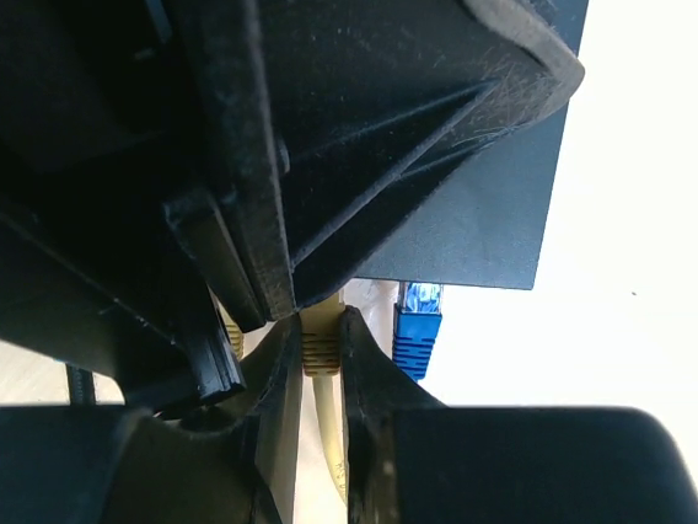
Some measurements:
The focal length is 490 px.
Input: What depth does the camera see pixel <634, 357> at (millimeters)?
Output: About 194 mm.
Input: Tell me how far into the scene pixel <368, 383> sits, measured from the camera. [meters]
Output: Around 0.088 m.
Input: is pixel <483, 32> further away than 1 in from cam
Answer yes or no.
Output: yes
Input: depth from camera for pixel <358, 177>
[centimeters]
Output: Roughly 7.8 cm from the viewpoint.
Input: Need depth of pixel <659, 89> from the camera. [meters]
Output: It's about 0.152 m away.
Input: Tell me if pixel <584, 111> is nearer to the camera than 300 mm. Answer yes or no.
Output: yes
